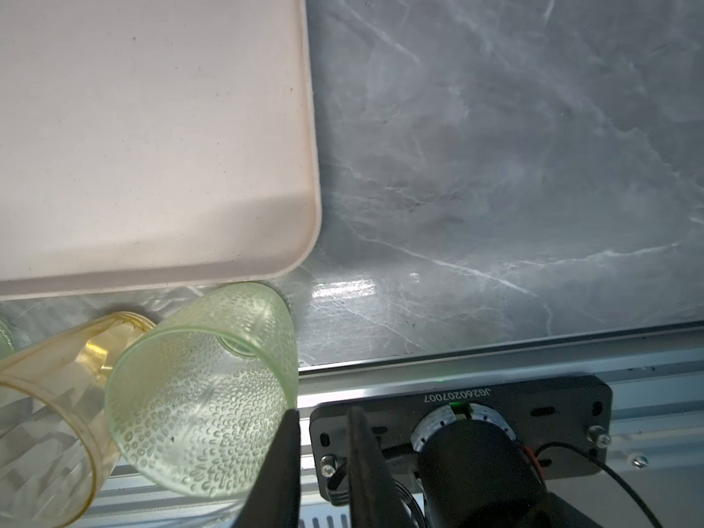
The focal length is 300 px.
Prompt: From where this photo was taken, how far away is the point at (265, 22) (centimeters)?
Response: 14.2 centimeters

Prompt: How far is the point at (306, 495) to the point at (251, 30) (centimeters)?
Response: 28.4 centimeters

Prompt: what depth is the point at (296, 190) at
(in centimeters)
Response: 16.4 centimeters

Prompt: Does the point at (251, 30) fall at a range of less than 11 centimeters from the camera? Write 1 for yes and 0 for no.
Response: 0

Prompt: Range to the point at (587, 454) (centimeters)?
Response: 22.3 centimeters

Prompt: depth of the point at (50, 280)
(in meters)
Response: 0.165 meters

